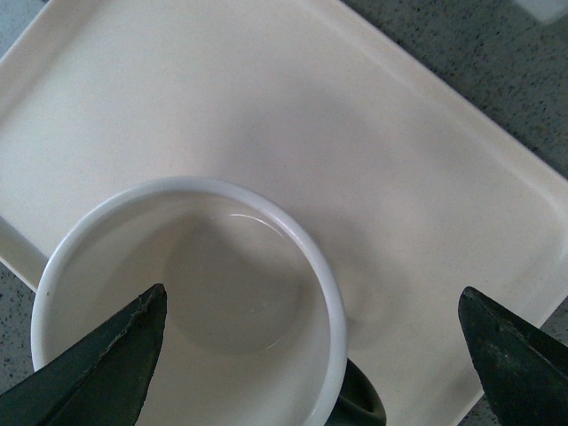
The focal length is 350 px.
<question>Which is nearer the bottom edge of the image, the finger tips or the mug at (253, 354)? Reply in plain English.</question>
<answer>The mug at (253, 354) is closer to the bottom edge than the finger tips.</answer>
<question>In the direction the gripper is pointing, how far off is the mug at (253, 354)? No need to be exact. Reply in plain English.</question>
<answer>Projected onto the approach axis, the distance from the fingertips to the mug at (253, 354) comes to 0.05 metres.</answer>
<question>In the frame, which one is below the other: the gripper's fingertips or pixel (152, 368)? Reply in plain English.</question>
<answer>In the frame, pixel (152, 368) is below the gripper's fingertips.</answer>
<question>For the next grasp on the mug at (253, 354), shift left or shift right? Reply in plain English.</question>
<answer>The mug at (253, 354) lies to the gripper's left.</answer>
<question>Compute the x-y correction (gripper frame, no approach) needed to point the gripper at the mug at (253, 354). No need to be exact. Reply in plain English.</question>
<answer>The in-plane displacement from the gripper axis to the mug at (253, 354) amounts to 0.02 metres to the left and 0.09 metres down.</answer>
